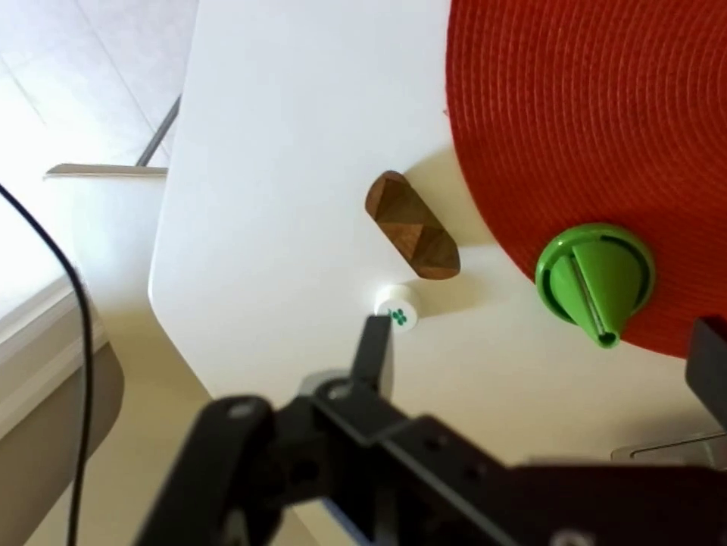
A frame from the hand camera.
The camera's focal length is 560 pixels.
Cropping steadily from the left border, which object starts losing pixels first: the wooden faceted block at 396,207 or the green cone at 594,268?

the wooden faceted block

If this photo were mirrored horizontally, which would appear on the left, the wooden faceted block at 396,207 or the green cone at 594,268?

the green cone

